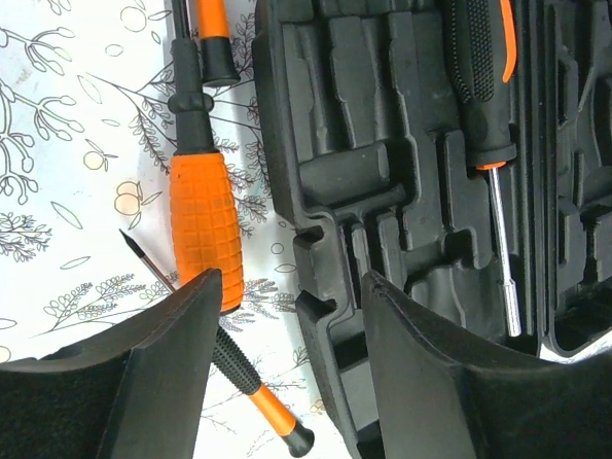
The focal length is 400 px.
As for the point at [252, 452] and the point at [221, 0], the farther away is the point at [252, 452].
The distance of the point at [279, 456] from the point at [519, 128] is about 215 millimeters.
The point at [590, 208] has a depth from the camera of 279 millimeters.
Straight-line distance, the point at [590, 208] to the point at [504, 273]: 110 millimeters.
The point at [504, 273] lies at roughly 225 millimeters from the camera.
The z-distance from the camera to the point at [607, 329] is 291 millimeters.
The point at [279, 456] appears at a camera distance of 211 millimeters.
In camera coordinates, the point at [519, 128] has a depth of 209 millimeters.
